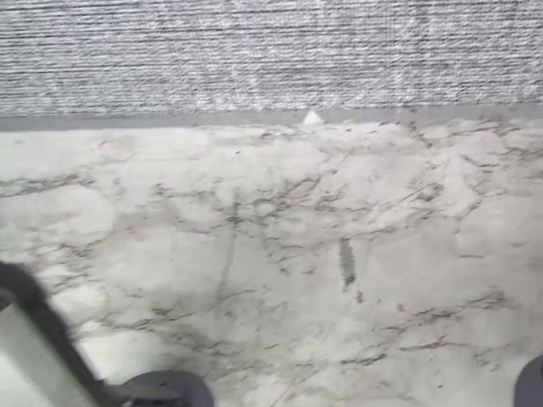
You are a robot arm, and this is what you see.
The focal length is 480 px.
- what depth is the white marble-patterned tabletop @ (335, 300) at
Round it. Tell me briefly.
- Maybe 34 cm.
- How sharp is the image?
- Somewhat blurry
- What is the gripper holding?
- Nothing visible
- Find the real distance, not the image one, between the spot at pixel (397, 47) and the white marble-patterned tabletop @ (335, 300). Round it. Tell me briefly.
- Just about 24 cm.
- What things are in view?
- Marble-patterned surface, grey textured material, small white bit, dark gripper parts
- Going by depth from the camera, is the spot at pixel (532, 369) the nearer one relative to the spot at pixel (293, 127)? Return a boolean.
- True
